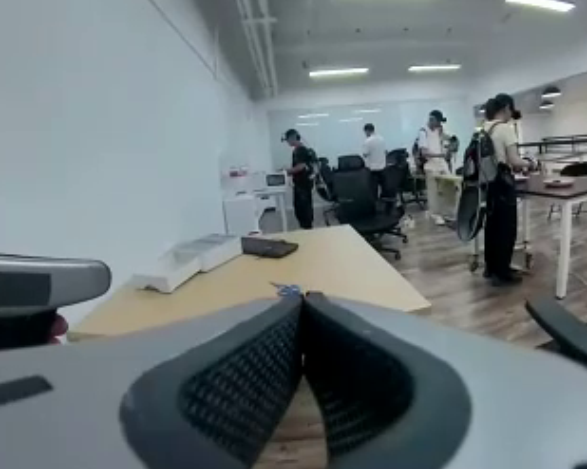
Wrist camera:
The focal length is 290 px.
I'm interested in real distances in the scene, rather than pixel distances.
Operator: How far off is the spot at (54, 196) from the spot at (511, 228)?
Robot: 2.66 m
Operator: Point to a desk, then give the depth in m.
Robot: (255, 280), 1.04 m
